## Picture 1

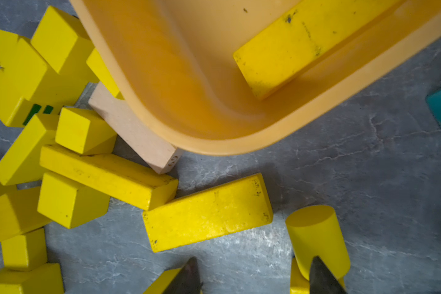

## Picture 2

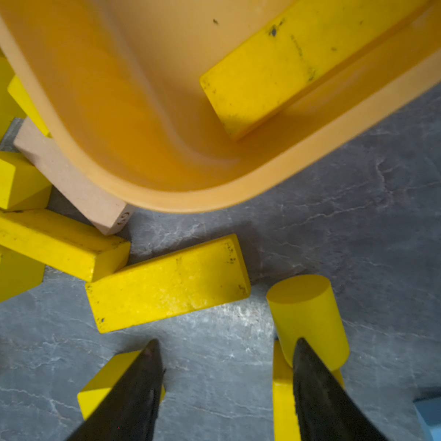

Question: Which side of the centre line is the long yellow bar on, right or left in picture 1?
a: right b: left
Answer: b

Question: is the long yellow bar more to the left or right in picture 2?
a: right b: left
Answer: b

